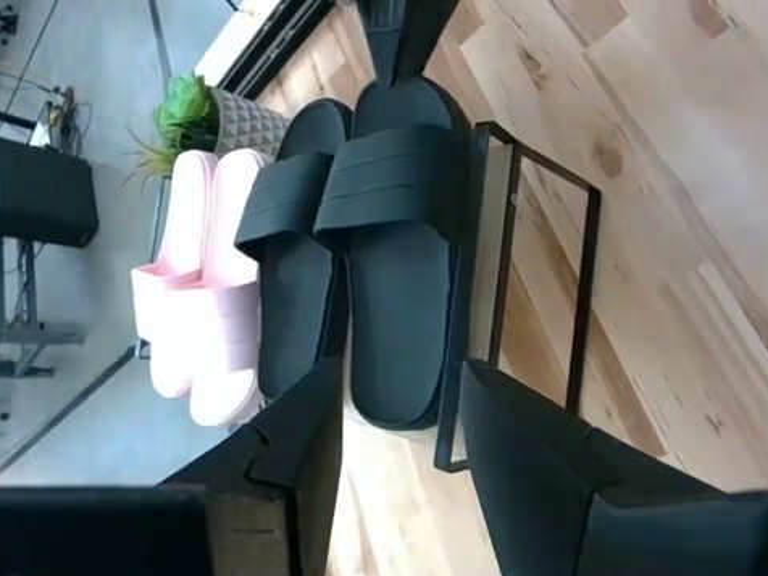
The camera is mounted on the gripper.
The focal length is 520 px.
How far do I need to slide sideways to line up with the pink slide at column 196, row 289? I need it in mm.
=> About 150 mm to the left.
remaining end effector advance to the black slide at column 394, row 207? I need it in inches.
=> 7.5 in from the fingertips.
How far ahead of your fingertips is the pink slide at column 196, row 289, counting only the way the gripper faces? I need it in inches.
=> Looks like 12.3 in.
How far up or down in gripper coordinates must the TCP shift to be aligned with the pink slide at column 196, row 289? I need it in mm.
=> Move 88 mm down.
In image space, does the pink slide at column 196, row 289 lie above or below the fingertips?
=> The pink slide at column 196, row 289 appears above the fingertips in the photo.
